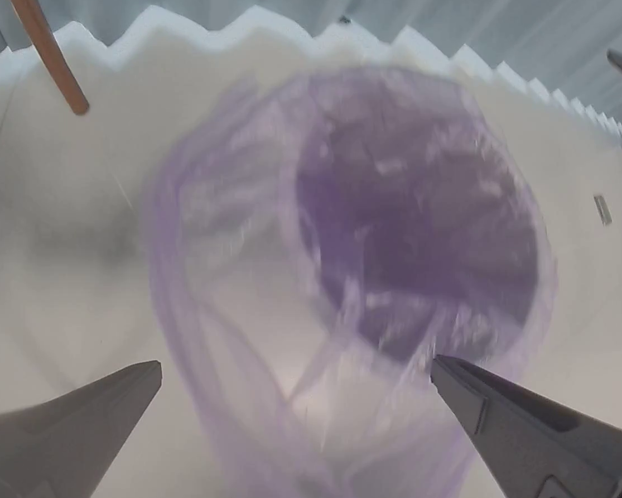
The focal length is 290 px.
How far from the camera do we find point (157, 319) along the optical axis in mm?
319

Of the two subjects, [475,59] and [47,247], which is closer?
[47,247]

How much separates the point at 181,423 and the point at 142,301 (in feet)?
0.51

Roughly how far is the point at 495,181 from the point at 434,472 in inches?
17.41

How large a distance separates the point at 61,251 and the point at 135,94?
265 millimetres

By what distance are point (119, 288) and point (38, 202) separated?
0.17 m

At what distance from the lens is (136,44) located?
0.39 metres

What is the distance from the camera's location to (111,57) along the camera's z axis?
0.37 meters

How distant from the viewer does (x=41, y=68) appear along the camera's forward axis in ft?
1.03

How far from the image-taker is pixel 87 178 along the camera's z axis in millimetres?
322

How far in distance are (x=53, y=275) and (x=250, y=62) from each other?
0.46 m

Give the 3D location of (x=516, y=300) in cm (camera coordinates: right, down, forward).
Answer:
(16.6, 4.4, 20.7)

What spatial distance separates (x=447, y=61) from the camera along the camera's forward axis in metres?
0.62

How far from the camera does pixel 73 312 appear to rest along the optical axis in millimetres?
285

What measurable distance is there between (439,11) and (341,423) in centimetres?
83.6

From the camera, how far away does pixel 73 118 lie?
32.8 centimetres

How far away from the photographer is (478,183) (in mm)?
252

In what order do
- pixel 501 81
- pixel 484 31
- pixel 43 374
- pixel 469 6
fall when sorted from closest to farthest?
pixel 43 374, pixel 469 6, pixel 484 31, pixel 501 81

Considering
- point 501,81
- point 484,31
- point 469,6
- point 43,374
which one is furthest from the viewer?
point 501,81

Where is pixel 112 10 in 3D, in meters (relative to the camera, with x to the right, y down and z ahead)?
(-0.313, -0.374, 0.303)

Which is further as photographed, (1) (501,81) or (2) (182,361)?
(1) (501,81)

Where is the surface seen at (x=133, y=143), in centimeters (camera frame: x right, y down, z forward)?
(-25.5, -14.8, 35.4)
